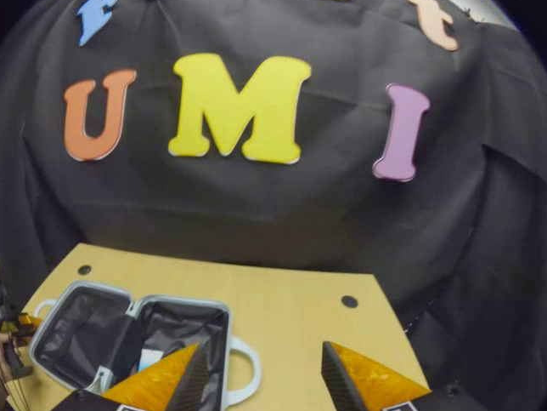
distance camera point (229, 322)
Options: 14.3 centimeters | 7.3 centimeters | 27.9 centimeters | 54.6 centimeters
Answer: 54.6 centimeters
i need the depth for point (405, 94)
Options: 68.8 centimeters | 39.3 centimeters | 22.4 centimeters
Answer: 68.8 centimeters
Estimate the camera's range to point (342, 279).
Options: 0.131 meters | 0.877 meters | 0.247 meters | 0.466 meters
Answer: 0.877 meters
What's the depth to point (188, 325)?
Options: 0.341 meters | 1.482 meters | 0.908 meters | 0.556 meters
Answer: 0.556 meters
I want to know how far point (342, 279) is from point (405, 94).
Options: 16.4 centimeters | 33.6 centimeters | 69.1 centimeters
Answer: 69.1 centimeters
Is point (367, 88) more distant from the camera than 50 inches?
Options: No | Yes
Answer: No
